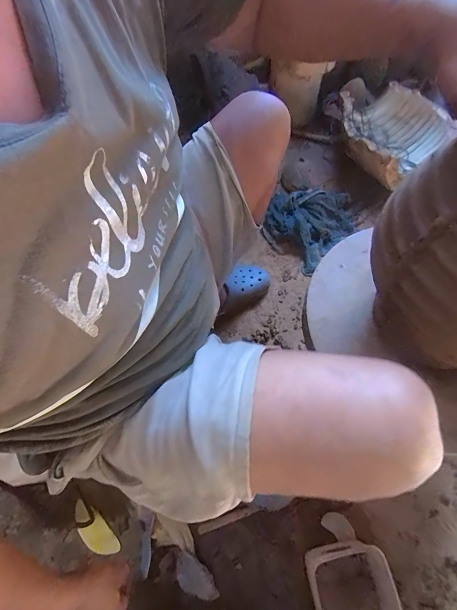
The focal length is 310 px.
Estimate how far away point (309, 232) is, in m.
0.910
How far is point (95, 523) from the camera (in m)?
0.613
